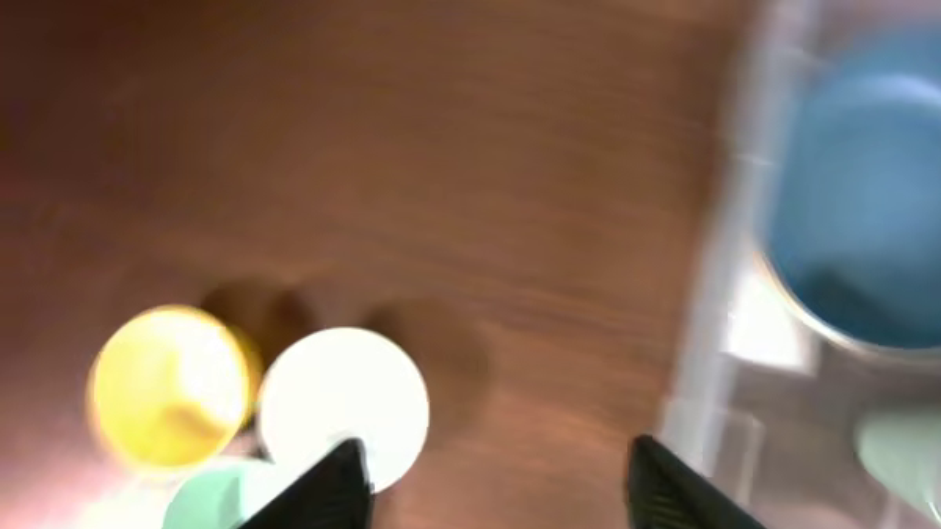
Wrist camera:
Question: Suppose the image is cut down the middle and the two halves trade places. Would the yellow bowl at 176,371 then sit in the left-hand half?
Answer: No.

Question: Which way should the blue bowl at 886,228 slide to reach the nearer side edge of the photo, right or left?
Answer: Right.

